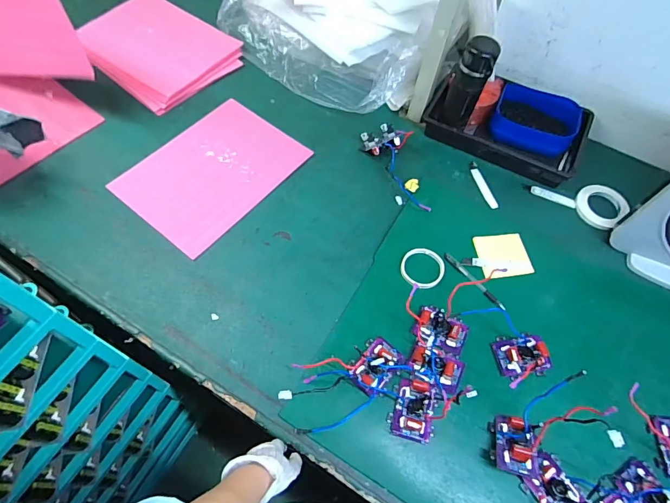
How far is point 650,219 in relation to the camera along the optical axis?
32.55 inches

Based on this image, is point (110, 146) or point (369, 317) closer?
point (369, 317)

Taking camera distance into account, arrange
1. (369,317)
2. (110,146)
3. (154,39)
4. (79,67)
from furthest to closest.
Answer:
1. (154,39)
2. (110,146)
3. (79,67)
4. (369,317)

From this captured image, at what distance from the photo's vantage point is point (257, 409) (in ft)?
2.380

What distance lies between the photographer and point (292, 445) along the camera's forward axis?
698mm

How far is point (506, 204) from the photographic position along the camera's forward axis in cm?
97.6

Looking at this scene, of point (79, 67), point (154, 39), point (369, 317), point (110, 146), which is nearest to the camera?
point (369, 317)

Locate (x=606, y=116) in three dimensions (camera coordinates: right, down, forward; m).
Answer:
(0.698, -0.346, 1.060)

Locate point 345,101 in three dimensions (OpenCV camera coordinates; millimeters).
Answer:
(28, -396, 1086)

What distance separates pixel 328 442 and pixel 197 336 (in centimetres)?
31.2

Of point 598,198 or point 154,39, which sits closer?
point 598,198

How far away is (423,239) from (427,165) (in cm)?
21.4

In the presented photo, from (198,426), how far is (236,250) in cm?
76.7

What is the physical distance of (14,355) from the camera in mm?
514

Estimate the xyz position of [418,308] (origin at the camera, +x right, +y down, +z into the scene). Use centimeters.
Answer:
(16.8, 11.4, 82.8)

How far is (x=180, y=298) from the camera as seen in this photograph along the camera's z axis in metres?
0.820

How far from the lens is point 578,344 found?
0.880m

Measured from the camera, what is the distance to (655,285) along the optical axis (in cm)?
88.4

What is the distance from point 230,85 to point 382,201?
55.0cm

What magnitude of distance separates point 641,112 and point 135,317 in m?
1.255

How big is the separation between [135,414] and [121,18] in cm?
107.0

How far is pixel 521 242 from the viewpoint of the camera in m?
0.901

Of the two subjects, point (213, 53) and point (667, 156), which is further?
point (213, 53)
